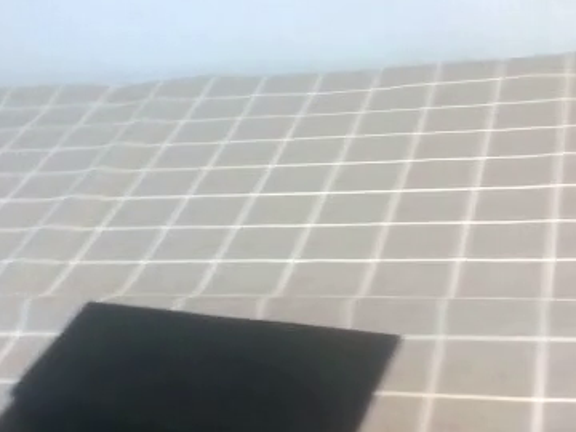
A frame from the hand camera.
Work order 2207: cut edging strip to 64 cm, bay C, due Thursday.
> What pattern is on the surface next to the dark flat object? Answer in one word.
Grid
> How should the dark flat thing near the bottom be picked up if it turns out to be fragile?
Grip it gently by its edges and keep it level.
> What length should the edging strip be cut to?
64 cm
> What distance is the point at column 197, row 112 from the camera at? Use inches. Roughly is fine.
From the lens, the point at column 197, row 112 is about 32 in away.
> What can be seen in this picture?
A black, flat, four-sided object sits on a grey surface with a grid of white lines, with a pale bluish area at the top.
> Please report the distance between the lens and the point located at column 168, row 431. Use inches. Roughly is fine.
The distance between the lens and the point located at column 168, row 431 is 16 in.
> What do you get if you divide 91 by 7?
Dividing 91 by 7 gives 13.
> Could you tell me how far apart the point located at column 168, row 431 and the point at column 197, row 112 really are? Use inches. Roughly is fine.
Going straight from the point located at column 168, row 431 to the point at column 197, row 112 covers 18 in.
